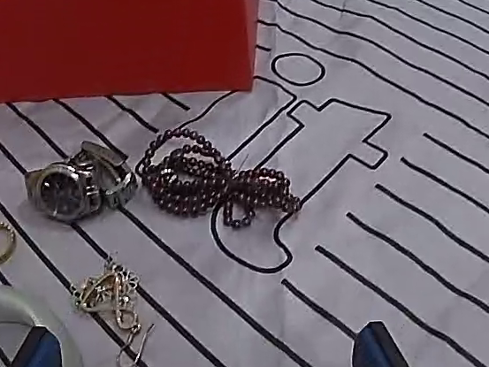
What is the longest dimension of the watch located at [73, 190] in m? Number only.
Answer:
0.042
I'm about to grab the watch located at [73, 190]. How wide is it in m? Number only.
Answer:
0.024
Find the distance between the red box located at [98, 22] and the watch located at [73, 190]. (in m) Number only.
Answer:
0.075
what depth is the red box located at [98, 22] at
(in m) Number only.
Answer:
0.227
